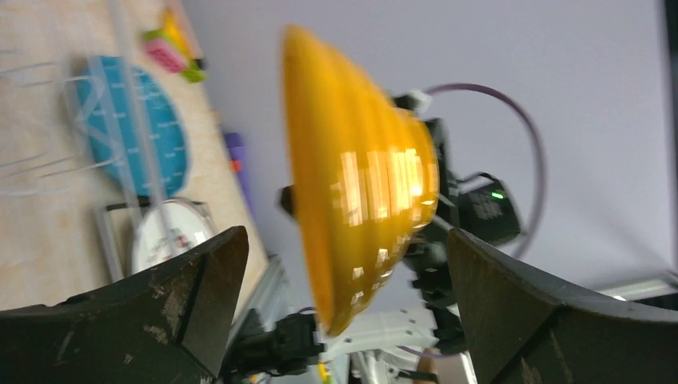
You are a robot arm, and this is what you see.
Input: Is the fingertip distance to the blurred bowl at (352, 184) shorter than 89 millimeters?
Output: yes
